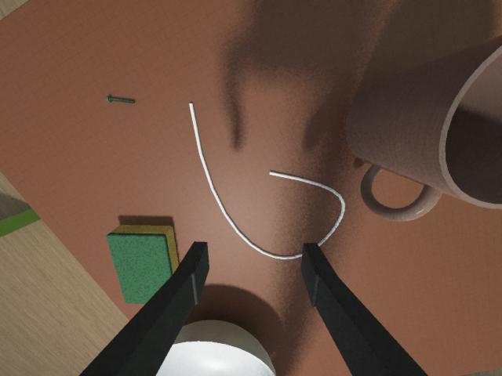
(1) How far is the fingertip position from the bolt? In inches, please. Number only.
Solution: 8.4
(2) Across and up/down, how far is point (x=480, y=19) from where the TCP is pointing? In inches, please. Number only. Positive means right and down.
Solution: 7.8, -6.7
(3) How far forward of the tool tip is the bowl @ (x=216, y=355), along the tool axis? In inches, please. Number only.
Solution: 4.4
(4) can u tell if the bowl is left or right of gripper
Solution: left
